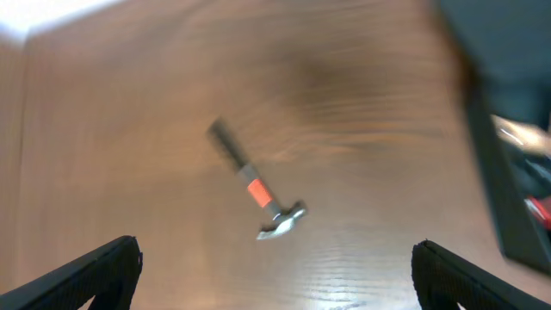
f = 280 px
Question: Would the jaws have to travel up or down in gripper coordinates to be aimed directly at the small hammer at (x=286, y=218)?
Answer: down

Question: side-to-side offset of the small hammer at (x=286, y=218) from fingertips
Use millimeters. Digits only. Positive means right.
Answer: 11

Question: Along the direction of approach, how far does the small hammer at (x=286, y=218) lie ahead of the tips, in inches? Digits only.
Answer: 9

